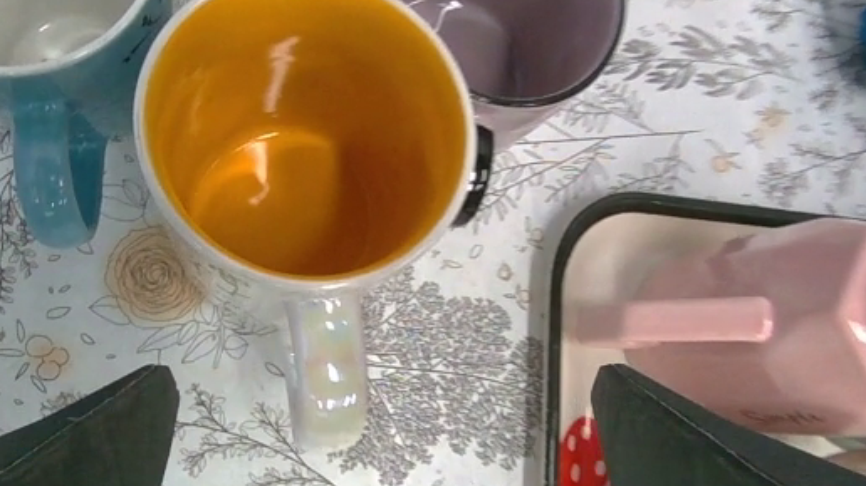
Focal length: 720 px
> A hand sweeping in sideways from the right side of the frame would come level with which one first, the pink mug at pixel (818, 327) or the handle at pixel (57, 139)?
the pink mug
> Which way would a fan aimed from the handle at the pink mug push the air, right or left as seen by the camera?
right
